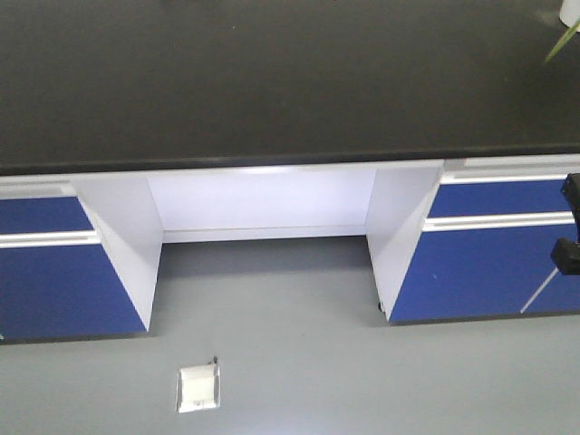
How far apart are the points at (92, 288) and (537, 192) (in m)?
1.03
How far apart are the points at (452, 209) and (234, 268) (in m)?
0.81
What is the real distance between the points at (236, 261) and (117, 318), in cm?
45.5
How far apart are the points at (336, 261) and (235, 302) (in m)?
0.37
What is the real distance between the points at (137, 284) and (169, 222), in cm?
34.0
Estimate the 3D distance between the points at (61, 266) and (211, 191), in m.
0.48
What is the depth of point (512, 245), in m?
1.04
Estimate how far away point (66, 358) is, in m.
1.34
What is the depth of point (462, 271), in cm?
111.8
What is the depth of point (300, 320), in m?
1.40
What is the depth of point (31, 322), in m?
1.19
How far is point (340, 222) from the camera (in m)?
1.50
